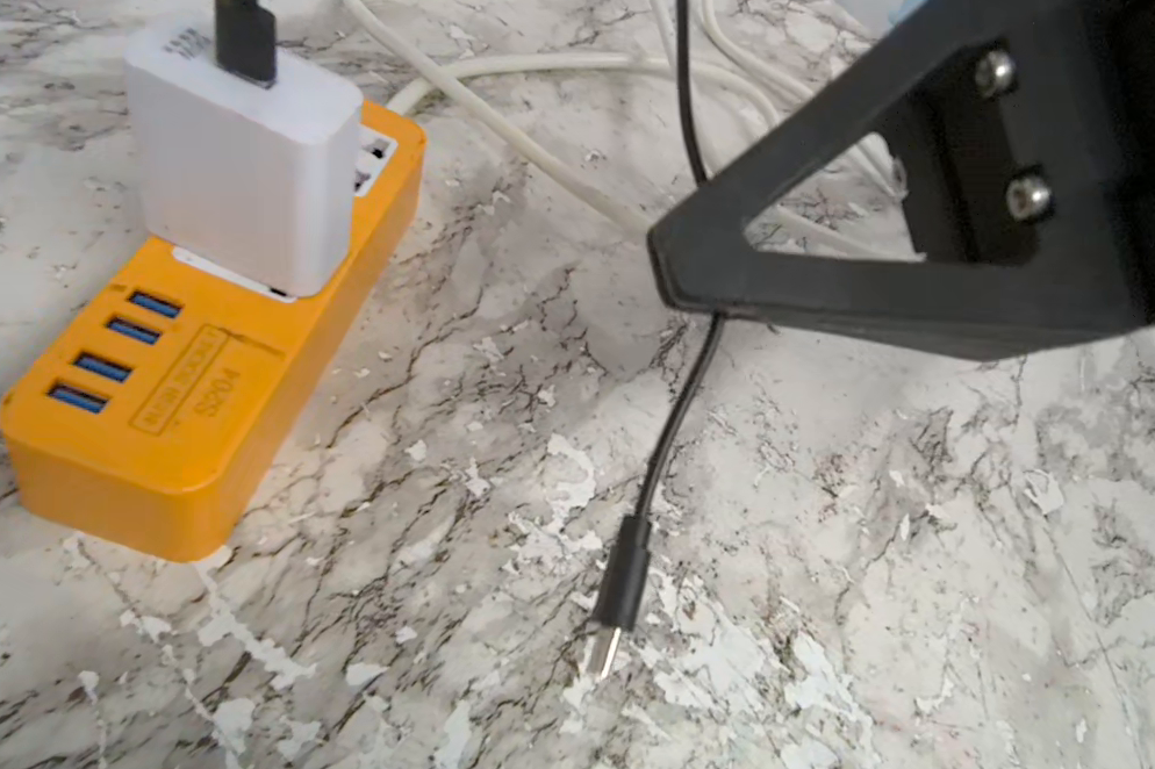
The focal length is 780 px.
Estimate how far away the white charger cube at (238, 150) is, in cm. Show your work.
Actual size: about 6.3 cm
Edges: (158, 236), (319, 66)
Size in pixels = sqrt((319 - 158)^2 + (236 - 66)^2) = 234 px
Depth = focal length * actual size / size in pixels = 780 * 6.3 / 234 = 21.0 cm
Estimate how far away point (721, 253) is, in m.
0.124
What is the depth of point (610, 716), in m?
0.216
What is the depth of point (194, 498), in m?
0.180
